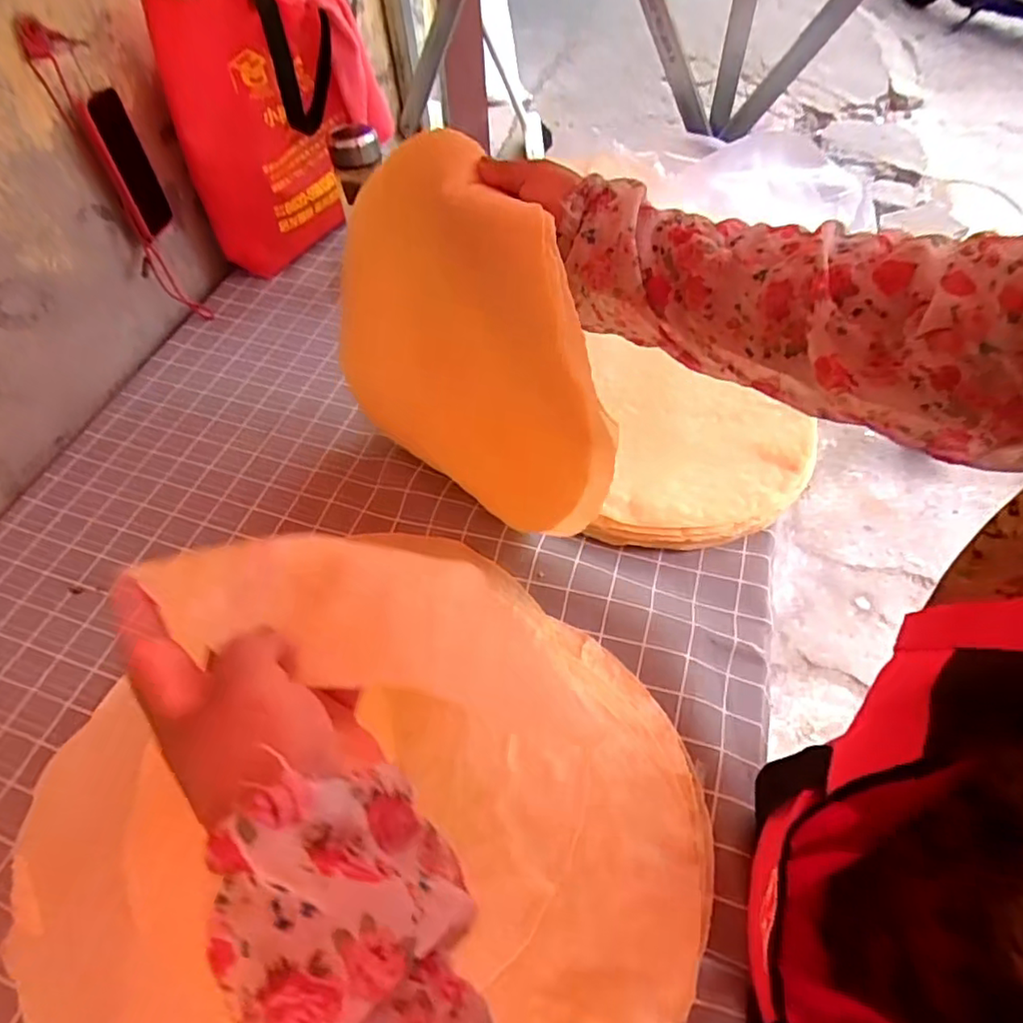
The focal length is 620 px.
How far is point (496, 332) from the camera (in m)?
0.513
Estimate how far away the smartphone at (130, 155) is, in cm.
79.0
